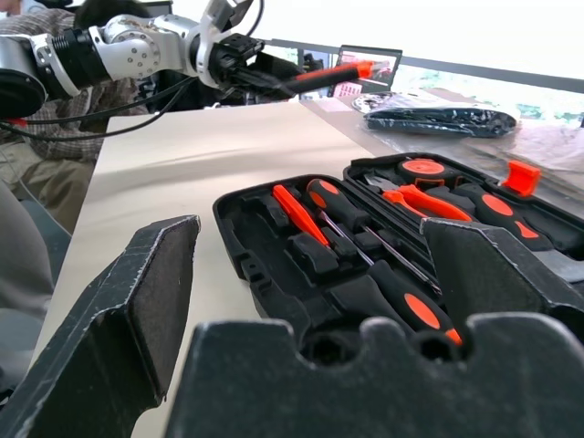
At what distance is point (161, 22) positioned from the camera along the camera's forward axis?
1.310 feet

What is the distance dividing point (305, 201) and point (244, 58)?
164 mm

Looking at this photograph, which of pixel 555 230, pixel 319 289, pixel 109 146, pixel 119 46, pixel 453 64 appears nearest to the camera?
pixel 319 289

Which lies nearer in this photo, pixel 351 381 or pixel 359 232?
pixel 351 381

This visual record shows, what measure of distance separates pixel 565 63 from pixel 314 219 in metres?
0.863

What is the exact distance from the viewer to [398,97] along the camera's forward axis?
2.215ft

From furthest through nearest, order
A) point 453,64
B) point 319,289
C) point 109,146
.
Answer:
point 453,64 > point 109,146 > point 319,289

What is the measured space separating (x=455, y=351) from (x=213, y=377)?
0.033m

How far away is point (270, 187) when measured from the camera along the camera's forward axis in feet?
1.244

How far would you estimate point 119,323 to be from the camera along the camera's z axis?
58 millimetres

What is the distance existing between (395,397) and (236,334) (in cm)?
2.2

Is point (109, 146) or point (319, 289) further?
point (109, 146)

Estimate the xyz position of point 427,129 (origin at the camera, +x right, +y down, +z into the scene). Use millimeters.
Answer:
(223, -141, 574)

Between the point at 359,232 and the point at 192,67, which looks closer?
the point at 359,232

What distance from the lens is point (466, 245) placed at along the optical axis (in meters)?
0.080

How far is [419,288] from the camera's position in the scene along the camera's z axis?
257 millimetres

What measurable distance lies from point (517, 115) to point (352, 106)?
0.317 metres

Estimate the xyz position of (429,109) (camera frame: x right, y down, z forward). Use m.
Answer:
(0.227, -0.173, 0.575)

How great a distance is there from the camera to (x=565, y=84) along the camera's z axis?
834 millimetres

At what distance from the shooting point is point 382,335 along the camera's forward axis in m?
0.049

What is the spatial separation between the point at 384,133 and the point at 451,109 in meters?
0.107

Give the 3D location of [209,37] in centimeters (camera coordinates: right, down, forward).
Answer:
(-8.3, -19.0, 38.0)

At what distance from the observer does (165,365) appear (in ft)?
0.231
